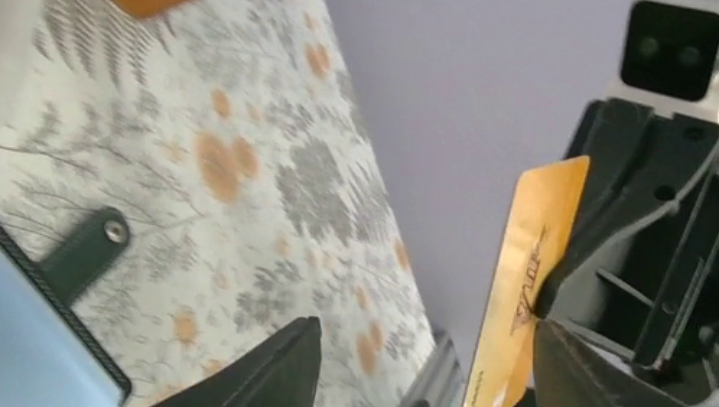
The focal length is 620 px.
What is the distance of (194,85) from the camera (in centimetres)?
41.3

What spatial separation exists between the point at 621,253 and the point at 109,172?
0.235m

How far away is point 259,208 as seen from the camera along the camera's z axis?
441 millimetres

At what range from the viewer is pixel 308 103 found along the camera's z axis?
0.604 metres

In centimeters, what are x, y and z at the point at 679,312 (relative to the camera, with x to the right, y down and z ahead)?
(12.8, 4.3, 23.1)

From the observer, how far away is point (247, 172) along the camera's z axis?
1.444 feet

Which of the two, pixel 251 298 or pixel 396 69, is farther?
pixel 396 69

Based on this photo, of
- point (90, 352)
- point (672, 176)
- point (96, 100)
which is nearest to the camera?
point (672, 176)

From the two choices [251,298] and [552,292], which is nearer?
[552,292]

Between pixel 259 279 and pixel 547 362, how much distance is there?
30.4cm

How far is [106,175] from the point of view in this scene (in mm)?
308

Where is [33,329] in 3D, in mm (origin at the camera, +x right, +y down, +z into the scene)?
(-112, 44, 227)

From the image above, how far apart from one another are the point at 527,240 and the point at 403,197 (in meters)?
0.644

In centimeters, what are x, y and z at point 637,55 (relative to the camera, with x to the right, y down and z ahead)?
(12.5, -6.7, 27.2)

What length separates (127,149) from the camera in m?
0.328

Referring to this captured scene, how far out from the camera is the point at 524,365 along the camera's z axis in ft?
0.603

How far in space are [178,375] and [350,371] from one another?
0.213 meters

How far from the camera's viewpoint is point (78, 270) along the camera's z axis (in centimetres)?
26.8

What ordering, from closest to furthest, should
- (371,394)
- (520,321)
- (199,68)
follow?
(520,321)
(199,68)
(371,394)

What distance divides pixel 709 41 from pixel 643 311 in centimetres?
11.8

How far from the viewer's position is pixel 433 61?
773 millimetres

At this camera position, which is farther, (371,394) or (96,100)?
(371,394)

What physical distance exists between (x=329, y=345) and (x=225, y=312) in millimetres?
132
